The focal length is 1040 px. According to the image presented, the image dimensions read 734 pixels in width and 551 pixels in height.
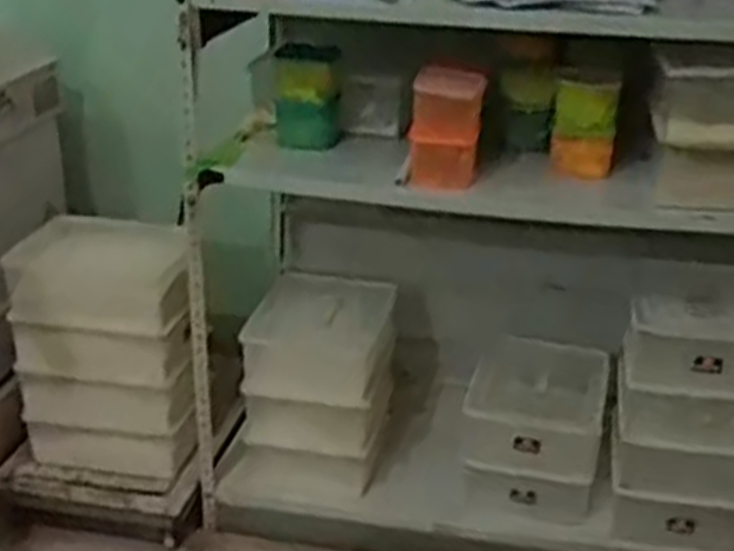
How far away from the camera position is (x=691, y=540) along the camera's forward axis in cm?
204.9

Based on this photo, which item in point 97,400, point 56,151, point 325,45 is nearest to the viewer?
point 325,45

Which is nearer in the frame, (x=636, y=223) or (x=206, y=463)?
(x=636, y=223)

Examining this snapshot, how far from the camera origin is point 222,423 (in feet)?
7.03

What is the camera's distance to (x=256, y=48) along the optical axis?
2077 millimetres

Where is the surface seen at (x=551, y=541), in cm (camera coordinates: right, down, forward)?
(37.3, 53.9, 209.0)

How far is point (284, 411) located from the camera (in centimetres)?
211.8

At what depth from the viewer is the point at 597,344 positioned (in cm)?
232.5

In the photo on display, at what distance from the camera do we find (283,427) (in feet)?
6.97

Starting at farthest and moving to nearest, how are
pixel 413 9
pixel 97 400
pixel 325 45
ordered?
pixel 97 400, pixel 325 45, pixel 413 9

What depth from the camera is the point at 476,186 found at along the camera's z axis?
1.86 meters

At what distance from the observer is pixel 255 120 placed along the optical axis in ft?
6.66

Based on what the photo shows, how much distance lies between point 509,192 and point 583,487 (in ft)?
2.04

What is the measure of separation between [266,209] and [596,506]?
926mm

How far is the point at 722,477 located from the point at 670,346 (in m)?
0.34

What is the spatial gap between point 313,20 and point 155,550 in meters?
1.14

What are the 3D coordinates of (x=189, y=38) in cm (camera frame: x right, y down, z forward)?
(-31.7, -42.4, 186.1)

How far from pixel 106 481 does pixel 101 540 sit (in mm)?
125

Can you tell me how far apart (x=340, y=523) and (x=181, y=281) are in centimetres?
61.2

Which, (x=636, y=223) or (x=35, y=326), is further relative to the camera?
(x=35, y=326)

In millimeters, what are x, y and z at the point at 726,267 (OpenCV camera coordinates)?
(772, -17, 2212)

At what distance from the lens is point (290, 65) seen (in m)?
2.04

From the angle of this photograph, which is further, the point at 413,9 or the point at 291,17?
the point at 291,17
